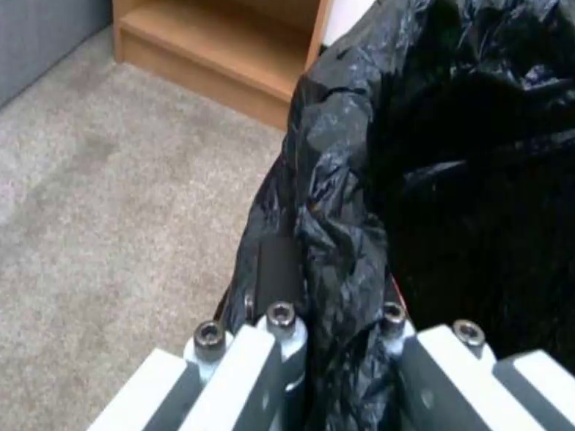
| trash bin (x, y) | (486, 152) |
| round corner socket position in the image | not in frame |
